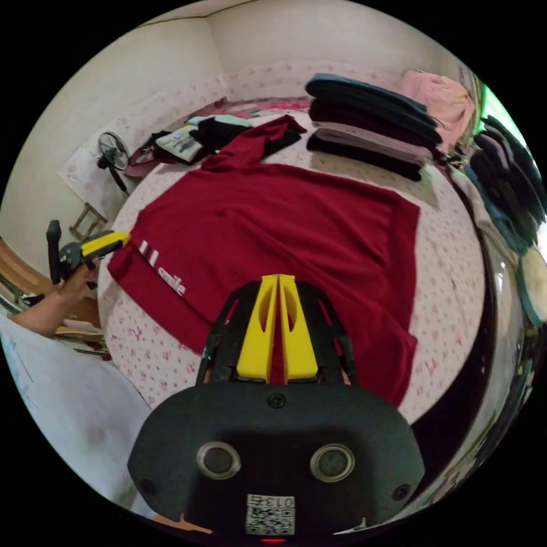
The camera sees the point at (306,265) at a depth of 0.209 m.
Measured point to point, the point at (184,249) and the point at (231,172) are 0.226 m apart.
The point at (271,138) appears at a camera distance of 0.361 m.
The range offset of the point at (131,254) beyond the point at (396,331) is 0.130 m.
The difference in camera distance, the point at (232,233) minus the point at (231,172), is -0.079 m.
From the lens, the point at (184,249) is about 0.250 m away.
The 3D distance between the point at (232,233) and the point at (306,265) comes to 0.131 m.
